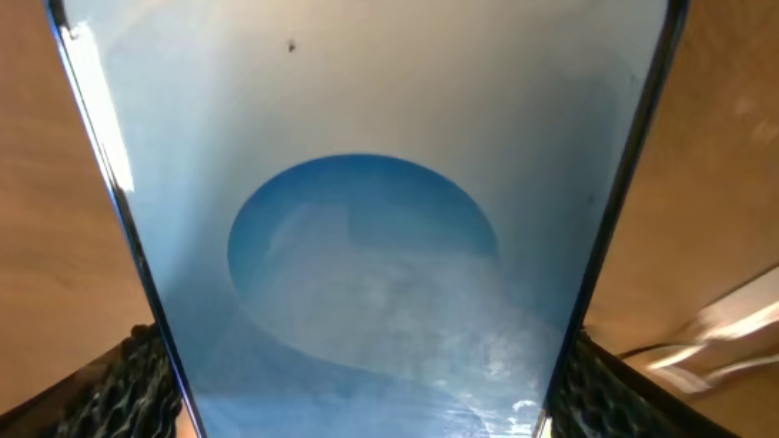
Please find the distance between the phone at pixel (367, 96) and the gripper's fingertips.

5.6 cm

